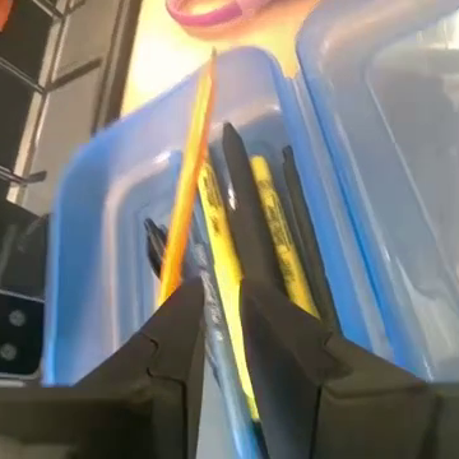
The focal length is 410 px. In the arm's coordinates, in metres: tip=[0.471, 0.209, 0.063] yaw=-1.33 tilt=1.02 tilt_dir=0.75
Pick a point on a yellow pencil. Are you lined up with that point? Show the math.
Yellow pencil: pixel (284, 244)
Spot straight below the gripper: (323, 340)
Offset right in the image ≈ -0.007 m
Offset up in the image ≈ 0.039 m
Image right, in the arm's axes = (cos(yaw), sin(yaw)) = (cos(-1.33), sin(-1.33)) = (0.238, -0.971)
Image up, in the arm's axes = (-sin(yaw), cos(yaw)) = (0.971, 0.238)
Move = offset right × image right + offset up × image up = -0.007 × (0.238, -0.971) + 0.039 × (0.971, 0.238) = (0.036, 0.016) m
New position = tip + move = (0.471, 0.209) + (0.036, 0.016) = (0.507, 0.225) m
Length of the move = √(0.036² + 0.016²) = 0.039 m
Lined up (within 0.02 m)? 0.039 ≥ 0.02, so no
